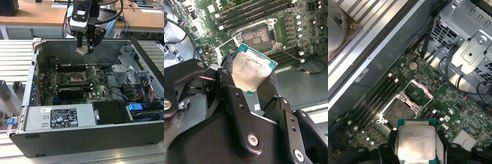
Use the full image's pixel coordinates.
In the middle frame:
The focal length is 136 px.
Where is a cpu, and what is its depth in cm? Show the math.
Position in the image: (252, 69)
Edge pixels: (232, 60), (264, 79)
Size in the image = √((264 - 232)² + (79 - 60)²) = 37 px
True size ≈ 4.1 cm
Distance = focal length × true size / size in the image = 136 × 4.1 / 37 = 15.1 cm
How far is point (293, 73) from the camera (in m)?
0.322
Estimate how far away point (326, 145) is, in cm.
8.5
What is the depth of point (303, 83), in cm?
28.5
